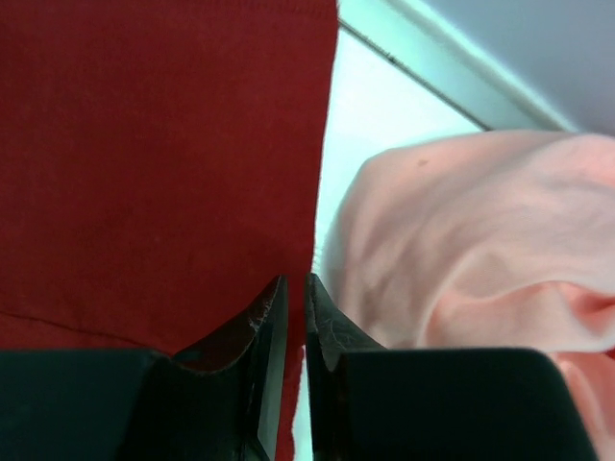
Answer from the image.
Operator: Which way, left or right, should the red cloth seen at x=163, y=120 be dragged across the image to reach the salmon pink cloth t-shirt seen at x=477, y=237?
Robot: right
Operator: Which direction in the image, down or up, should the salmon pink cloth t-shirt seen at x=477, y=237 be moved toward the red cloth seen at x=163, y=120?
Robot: up
